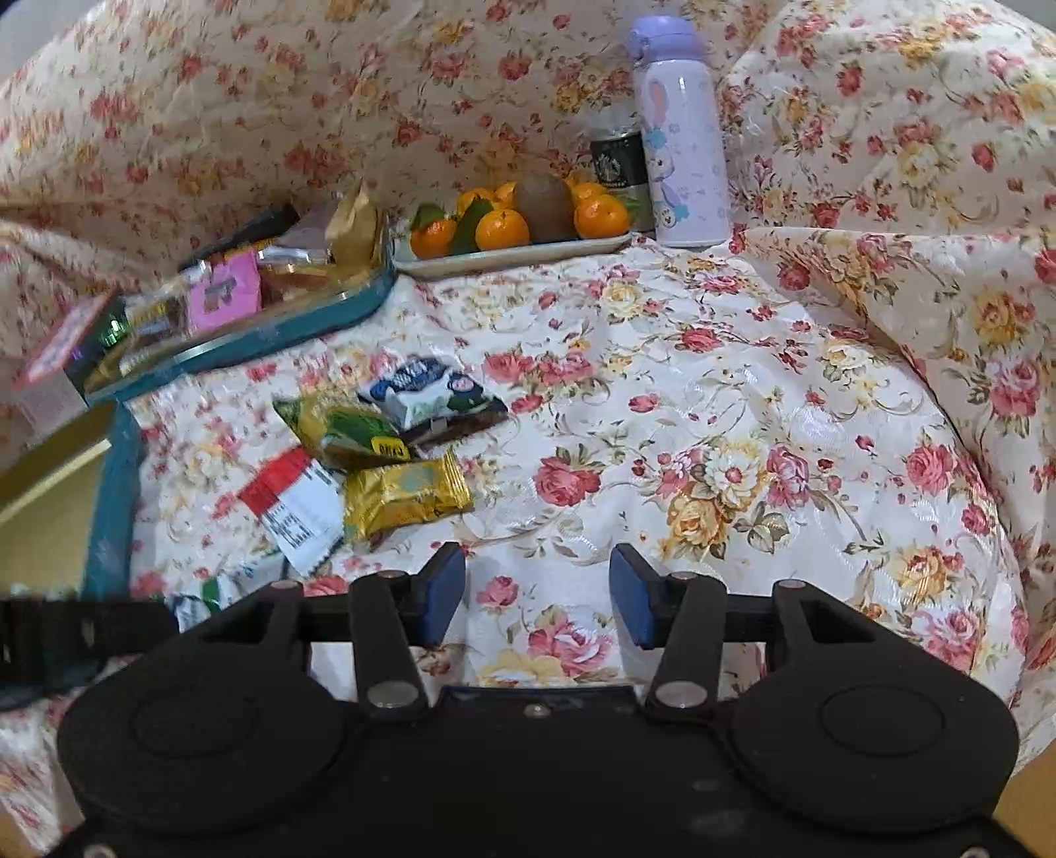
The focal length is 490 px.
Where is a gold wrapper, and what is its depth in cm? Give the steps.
Position in the image: (412, 493)
Edge pixels: (392, 465), (410, 523)
Apparent size = sqrt((410 - 392)^2 + (523 - 465)^2) = 61 px
True size ≈ 2.4 cm
Distance from the camera = focal length * true size / apparent size = 490 * 2.4 / 61 = 19.3 cm
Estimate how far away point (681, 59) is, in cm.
27.2
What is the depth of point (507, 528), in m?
0.179
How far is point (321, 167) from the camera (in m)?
0.381
